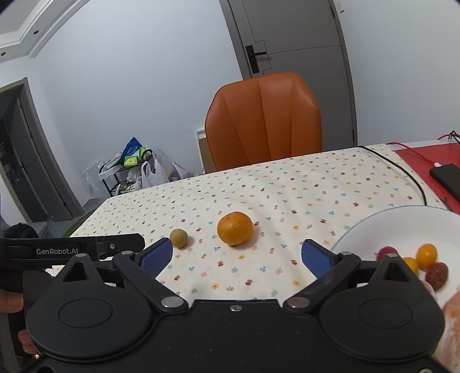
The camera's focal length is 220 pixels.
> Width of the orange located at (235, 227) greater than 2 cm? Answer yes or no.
Yes
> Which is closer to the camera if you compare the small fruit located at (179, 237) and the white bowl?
The white bowl
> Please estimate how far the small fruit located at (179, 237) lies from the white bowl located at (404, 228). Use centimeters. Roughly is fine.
28 cm
